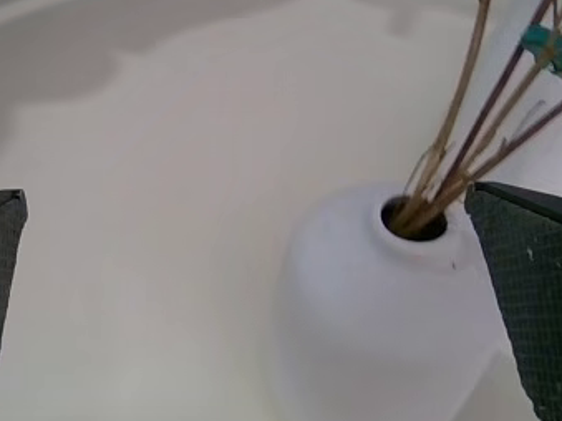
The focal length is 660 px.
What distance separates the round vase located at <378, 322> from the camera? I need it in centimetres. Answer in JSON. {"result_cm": 19.3}
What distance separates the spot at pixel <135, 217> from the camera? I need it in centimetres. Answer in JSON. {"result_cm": 31.3}
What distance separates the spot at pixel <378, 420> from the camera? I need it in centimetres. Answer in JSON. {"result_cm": 21.7}
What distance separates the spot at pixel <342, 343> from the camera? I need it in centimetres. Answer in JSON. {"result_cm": 19.9}
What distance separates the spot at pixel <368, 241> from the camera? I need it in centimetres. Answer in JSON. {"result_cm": 19.7}
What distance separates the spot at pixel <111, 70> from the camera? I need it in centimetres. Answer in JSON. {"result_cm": 38.5}
